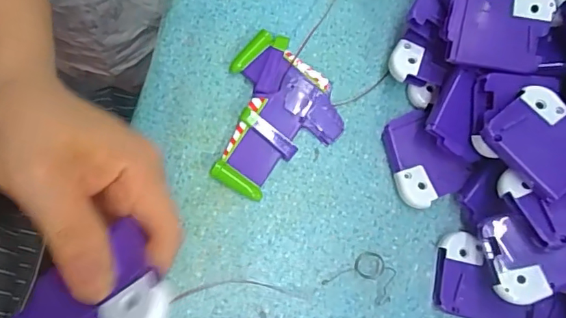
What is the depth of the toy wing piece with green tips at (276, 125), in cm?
33.9
